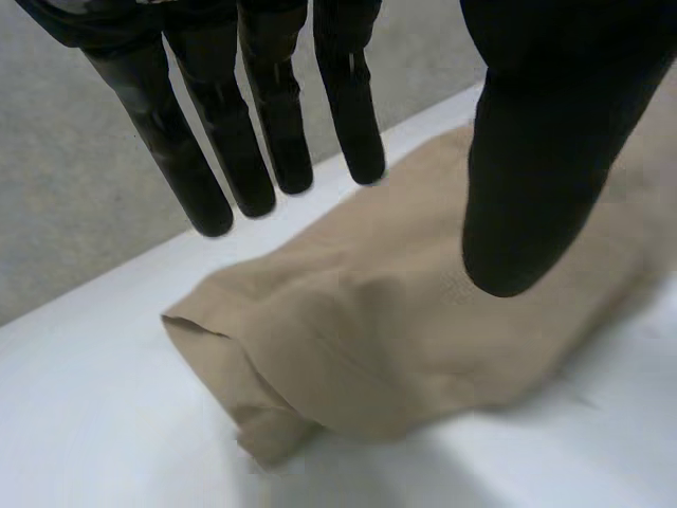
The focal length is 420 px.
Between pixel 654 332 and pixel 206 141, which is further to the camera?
pixel 206 141

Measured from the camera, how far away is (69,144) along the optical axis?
2.085 ft

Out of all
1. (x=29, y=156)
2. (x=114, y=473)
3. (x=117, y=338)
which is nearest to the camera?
(x=114, y=473)

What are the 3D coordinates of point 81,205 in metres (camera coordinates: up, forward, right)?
(0.083, 0.664, -0.415)

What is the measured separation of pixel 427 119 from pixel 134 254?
59.9cm

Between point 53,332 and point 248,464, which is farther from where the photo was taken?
point 53,332

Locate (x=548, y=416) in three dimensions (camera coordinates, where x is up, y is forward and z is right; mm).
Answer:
(-74, 192, 98)

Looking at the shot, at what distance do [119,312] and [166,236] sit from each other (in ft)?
0.833

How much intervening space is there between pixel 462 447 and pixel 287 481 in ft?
0.302

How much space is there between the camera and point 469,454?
0.627ft

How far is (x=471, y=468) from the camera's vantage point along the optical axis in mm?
185

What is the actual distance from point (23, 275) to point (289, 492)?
65.6 centimetres

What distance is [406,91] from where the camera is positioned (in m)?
0.876

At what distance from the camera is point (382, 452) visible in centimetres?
20.9

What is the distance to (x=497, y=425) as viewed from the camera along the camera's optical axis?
0.198 meters

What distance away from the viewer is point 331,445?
0.224 meters

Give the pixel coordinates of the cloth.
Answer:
(360, 340)

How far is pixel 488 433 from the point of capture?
19.7 centimetres
